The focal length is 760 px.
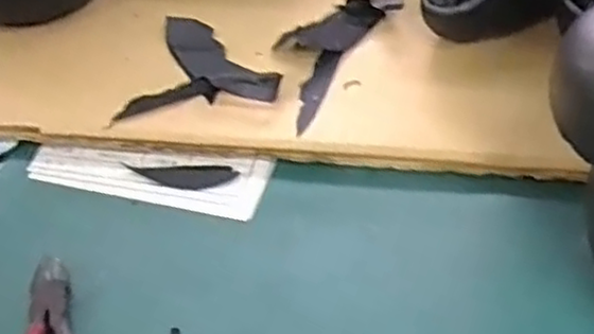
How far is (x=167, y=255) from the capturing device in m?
0.425

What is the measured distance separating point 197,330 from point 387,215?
0.409ft

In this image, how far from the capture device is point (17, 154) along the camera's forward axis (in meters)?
0.493

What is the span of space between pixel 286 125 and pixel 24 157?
0.171 metres

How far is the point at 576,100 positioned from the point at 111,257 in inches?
10.03

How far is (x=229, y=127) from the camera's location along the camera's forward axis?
1.593 ft

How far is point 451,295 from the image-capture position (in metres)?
0.401

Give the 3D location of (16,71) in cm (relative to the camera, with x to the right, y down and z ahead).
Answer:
(-19.3, -6.5, 52.9)

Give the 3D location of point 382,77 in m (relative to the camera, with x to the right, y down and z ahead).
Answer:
(0.055, -0.057, 0.503)

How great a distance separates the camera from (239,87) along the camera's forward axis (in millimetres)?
502

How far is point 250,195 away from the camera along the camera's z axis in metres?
0.454

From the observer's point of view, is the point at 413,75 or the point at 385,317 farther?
the point at 413,75

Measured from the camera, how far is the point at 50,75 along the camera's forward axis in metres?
0.526

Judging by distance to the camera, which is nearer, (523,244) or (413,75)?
(523,244)

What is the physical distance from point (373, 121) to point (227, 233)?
0.385 ft

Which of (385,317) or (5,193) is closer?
(385,317)

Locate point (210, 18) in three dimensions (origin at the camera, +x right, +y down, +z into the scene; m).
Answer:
(-0.063, -0.107, 0.566)

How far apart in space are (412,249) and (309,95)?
13.1 centimetres

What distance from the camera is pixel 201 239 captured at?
43.1 centimetres

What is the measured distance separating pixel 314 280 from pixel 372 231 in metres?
0.046

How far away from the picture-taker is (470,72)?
503 mm
